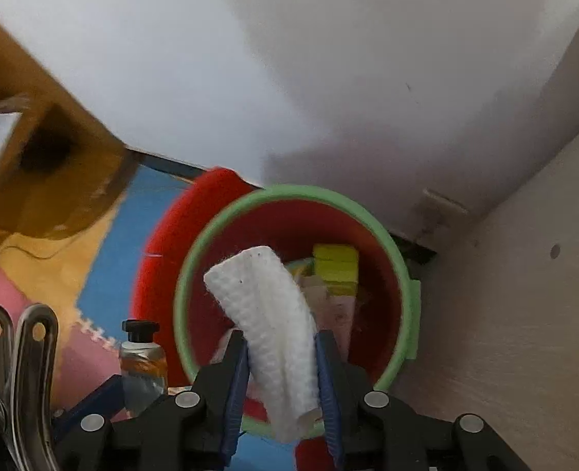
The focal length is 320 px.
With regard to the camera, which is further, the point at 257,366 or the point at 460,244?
the point at 460,244

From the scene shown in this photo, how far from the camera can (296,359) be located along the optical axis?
10.9cm

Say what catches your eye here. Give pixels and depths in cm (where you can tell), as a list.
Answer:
- light wooden cabinet (567, 299)
- yellow block (336, 263): 38.2 cm
- folded white wipe (269, 315): 11.9 cm

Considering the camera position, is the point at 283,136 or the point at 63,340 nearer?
the point at 283,136

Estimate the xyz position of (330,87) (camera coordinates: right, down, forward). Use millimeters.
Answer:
(47, -169, 333)

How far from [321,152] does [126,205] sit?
2.400ft

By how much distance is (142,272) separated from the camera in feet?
1.087

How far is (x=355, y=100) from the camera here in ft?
1.101

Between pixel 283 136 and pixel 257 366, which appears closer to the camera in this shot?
pixel 257 366

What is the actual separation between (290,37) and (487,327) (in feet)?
1.165

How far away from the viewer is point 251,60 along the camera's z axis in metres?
0.334

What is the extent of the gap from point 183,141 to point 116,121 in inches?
8.31

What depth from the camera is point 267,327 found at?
0.117 metres

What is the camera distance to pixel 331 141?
442 millimetres

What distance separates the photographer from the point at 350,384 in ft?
0.273

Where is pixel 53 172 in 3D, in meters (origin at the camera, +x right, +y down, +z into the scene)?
(-0.840, -0.243, 0.889)

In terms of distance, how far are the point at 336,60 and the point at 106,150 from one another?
85.6cm

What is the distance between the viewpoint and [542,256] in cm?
20.8
